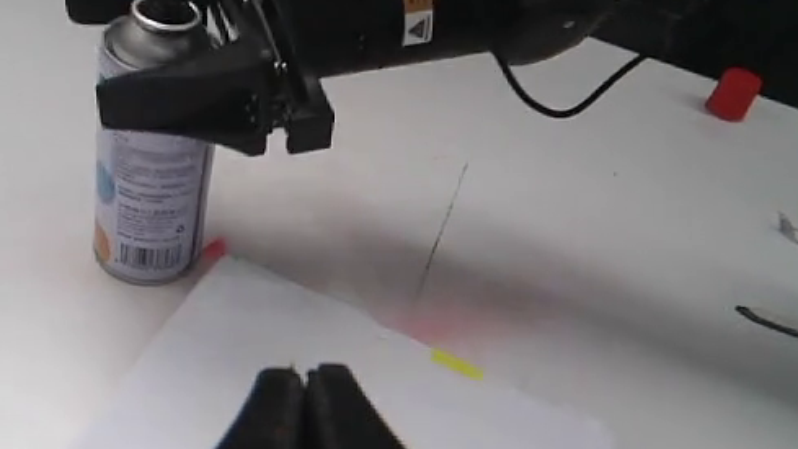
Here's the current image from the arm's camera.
From where the picture was taken, the small red cap is about 72.1 centimeters away.
The estimated depth of the spray can from the camera is 39.7 centimeters.
In reality, the small red cap is 3.5 centimeters wide.
